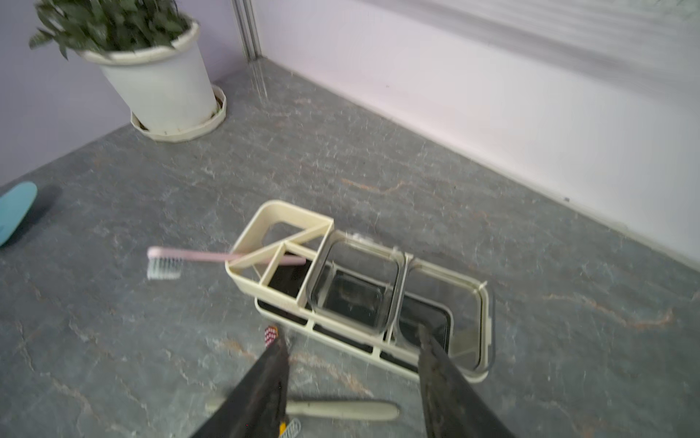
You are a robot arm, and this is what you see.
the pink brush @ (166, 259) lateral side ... left
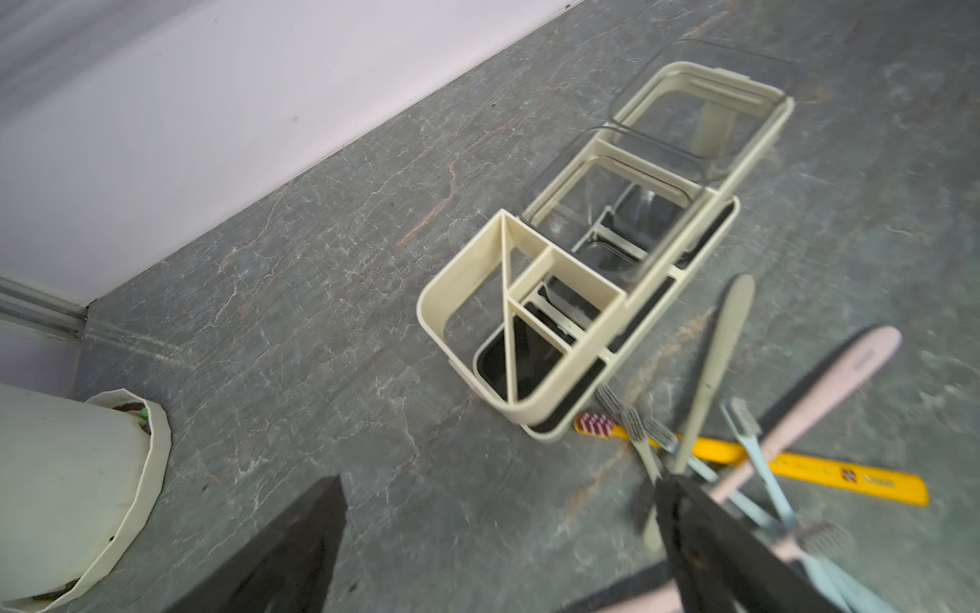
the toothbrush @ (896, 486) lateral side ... right
